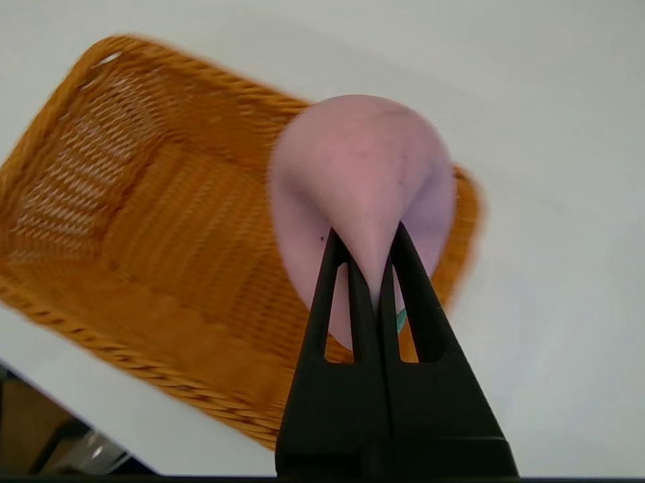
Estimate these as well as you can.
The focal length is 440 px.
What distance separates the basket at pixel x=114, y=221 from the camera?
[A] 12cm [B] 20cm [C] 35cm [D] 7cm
C
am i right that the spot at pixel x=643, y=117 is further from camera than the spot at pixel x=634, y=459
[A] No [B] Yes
B
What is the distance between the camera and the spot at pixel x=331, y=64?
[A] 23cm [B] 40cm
B
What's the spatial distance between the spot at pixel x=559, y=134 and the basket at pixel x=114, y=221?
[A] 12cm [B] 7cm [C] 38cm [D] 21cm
C
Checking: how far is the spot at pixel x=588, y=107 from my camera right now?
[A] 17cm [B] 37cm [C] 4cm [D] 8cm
B
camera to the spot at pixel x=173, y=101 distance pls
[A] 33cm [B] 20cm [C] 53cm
A
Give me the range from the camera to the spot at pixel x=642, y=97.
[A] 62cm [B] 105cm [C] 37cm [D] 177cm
C
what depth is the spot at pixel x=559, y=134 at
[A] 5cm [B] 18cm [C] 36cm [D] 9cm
C
